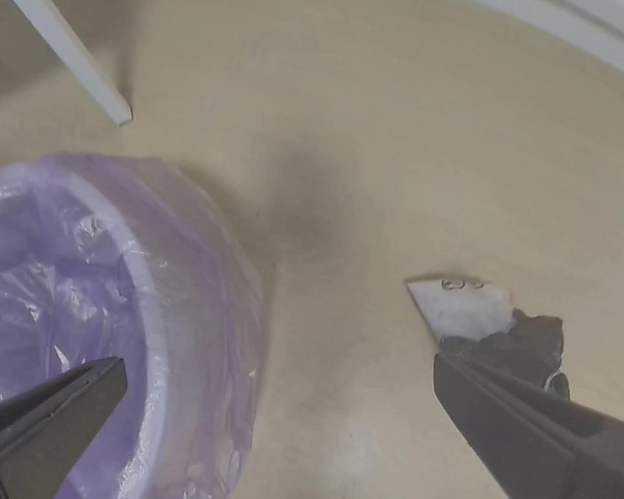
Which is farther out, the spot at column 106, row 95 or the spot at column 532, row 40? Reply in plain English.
The spot at column 532, row 40 is deeper.
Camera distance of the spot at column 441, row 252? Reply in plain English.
The depth is 0.397 m.
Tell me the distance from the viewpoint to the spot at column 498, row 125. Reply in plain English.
Approximately 0.433 m.
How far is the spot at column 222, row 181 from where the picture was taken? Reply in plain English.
0.413 m.
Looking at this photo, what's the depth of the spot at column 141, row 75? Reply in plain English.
0.447 m, roughly.
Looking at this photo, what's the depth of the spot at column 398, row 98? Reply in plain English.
Depth: 0.439 m.
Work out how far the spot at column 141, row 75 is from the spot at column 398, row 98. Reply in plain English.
Best guess: 0.402 m.
